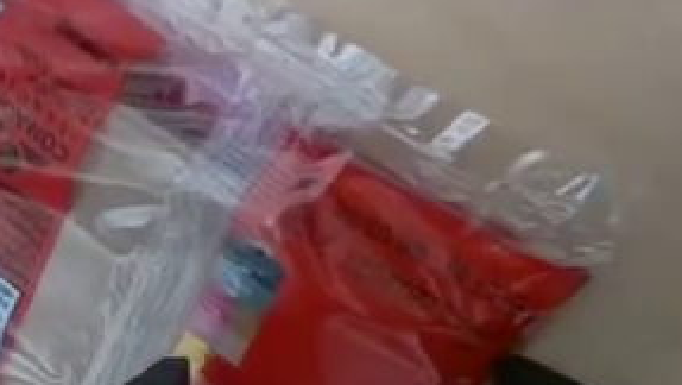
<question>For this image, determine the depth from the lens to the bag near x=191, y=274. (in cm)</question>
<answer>9.3</answer>
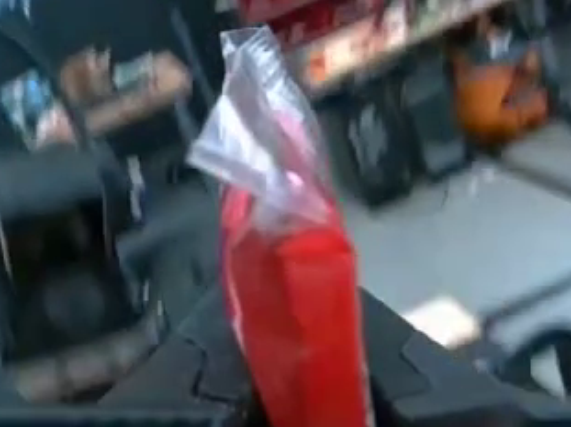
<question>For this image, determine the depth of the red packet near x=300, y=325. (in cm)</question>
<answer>6.2</answer>
